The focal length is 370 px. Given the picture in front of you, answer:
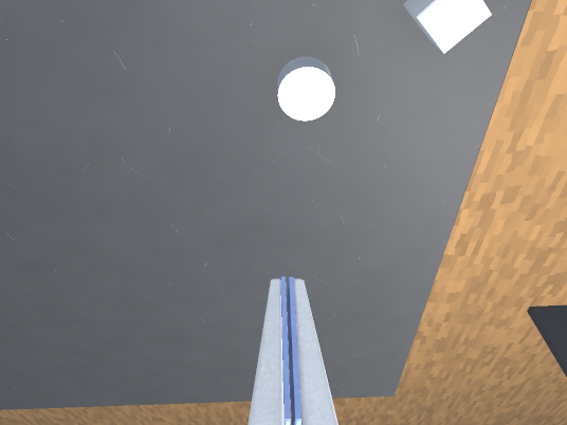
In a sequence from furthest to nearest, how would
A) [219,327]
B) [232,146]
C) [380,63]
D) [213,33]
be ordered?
[219,327] → [232,146] → [380,63] → [213,33]

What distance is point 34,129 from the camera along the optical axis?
0.380 m

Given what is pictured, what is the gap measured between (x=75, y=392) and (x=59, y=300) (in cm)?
34.0

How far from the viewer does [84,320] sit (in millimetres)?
617

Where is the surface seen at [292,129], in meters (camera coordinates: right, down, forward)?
(0.009, -0.087, 0.389)

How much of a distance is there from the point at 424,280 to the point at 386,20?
0.383 m

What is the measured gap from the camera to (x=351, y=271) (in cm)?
54.8

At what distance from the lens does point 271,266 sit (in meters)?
0.537

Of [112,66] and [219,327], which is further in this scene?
[219,327]

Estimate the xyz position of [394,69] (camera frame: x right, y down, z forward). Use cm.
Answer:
(10.4, -13.5, 34.9)

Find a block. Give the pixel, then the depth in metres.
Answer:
(447, 7), 0.278 metres

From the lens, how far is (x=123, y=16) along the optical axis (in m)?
0.310

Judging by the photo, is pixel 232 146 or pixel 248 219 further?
pixel 248 219

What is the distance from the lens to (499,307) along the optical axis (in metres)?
2.070

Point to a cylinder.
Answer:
(305, 89)

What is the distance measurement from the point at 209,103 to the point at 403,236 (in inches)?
11.91

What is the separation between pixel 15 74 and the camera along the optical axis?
341 mm

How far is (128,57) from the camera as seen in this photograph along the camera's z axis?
1.095ft

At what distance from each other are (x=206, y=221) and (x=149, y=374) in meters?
0.447
